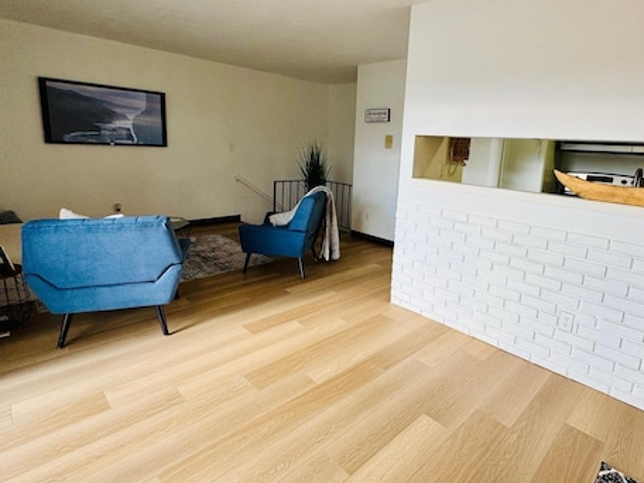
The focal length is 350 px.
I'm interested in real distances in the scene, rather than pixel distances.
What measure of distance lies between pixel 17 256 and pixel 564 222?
396cm

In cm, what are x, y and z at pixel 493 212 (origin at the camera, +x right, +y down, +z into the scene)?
(120, -21, 232)

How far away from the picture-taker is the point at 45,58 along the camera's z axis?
13.5 ft

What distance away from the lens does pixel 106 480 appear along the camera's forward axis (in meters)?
1.60

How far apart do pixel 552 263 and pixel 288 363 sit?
1761 millimetres

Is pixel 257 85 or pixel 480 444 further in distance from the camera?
pixel 257 85

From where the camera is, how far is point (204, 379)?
2195 mm

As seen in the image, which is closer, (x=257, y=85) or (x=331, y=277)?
(x=331, y=277)

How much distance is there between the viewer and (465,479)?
150 cm

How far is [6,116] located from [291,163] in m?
3.58

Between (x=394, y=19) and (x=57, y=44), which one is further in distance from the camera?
(x=57, y=44)

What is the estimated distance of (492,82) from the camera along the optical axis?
84.8 inches

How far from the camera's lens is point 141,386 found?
215cm

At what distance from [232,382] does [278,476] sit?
0.70 m

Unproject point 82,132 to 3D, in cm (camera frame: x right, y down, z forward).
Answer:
(-276, -132, 446)

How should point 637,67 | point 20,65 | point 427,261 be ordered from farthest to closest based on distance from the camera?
point 20,65 → point 427,261 → point 637,67

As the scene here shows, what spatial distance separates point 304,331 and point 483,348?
1.29 meters

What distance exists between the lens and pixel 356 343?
2512 mm

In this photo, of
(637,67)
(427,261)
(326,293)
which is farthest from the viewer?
(326,293)

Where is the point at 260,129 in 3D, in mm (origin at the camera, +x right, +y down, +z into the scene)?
(-965, -1882, 5884)

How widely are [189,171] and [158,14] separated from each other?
2.41 meters

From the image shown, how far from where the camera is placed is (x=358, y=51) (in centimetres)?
392

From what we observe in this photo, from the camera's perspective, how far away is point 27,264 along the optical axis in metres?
2.31
